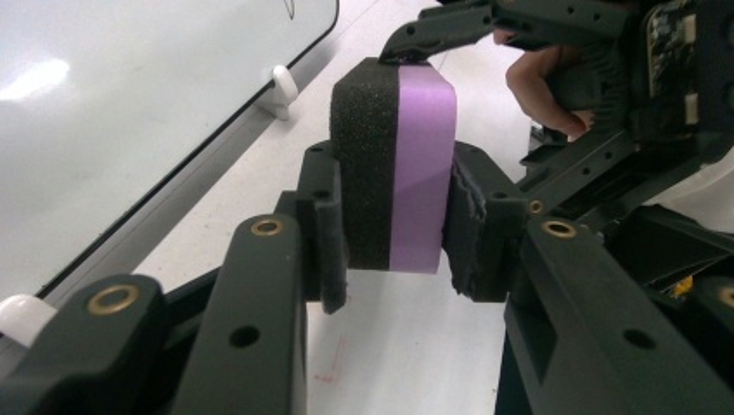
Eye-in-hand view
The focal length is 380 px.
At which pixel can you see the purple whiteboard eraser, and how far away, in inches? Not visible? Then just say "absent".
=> (399, 175), 4.0 inches
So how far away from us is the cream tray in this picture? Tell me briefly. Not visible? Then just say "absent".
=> absent
